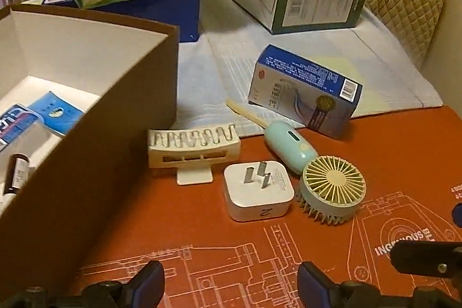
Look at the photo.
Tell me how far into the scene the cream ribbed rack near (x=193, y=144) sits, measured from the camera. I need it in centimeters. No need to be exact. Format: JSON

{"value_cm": 30}

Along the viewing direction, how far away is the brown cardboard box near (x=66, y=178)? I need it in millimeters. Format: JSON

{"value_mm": 201}

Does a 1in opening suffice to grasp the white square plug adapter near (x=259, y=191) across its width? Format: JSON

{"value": false}

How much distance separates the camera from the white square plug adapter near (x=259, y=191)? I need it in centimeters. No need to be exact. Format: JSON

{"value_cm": 29}

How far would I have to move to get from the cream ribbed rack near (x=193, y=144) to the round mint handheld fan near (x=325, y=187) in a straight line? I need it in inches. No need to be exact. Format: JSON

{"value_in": 5}

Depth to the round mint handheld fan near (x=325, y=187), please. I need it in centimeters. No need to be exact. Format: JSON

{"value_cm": 30}

